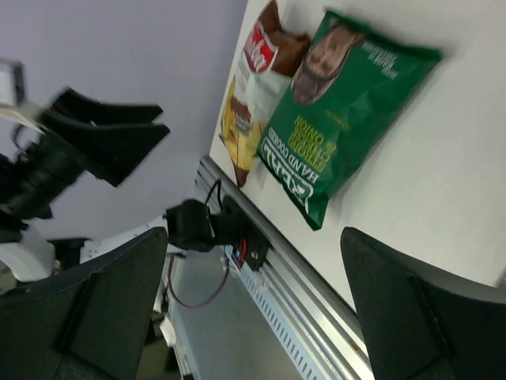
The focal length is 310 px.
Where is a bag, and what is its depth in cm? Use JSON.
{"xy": [356, 78], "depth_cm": 34.0}
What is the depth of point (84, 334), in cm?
7.8
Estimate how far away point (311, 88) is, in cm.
38.4
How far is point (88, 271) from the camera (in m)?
0.090
